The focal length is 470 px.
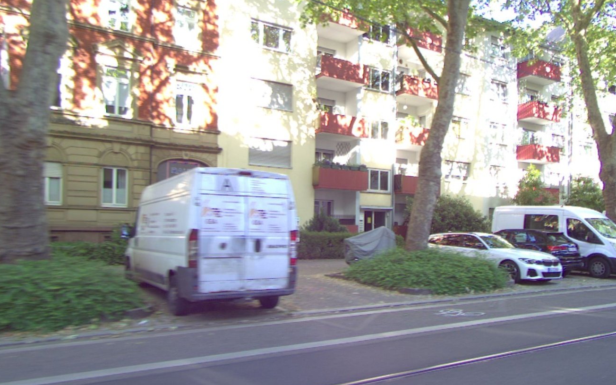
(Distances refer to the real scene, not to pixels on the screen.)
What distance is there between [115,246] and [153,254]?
759cm

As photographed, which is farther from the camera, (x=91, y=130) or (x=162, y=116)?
(x=162, y=116)

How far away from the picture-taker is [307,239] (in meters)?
19.8

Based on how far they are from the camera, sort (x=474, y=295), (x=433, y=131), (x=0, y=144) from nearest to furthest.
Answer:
(x=0, y=144) < (x=474, y=295) < (x=433, y=131)

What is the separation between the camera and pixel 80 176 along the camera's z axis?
18253mm

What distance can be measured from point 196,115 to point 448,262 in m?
13.6

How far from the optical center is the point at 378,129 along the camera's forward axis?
2829cm

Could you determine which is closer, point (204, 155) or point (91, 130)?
point (91, 130)

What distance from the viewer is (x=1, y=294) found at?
6732 mm

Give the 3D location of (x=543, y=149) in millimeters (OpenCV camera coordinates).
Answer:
(16471, -2899, 33270)

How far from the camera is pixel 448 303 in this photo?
966cm

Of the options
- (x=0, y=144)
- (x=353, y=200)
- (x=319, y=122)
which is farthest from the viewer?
(x=353, y=200)

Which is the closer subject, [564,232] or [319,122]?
[564,232]

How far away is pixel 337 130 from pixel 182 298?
1816cm

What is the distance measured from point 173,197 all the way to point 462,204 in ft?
64.1

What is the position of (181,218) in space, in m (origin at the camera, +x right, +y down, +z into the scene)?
(-2.04, 0.40, 7.43)

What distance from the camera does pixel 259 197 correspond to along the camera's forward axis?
8.04 metres

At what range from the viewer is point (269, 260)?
317 inches

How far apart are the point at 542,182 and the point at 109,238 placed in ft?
102

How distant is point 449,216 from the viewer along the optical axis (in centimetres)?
2426

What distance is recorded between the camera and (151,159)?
20.0m

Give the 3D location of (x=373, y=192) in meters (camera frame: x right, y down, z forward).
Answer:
(3.72, -0.02, 26.70)

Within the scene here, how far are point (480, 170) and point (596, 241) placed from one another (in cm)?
1583
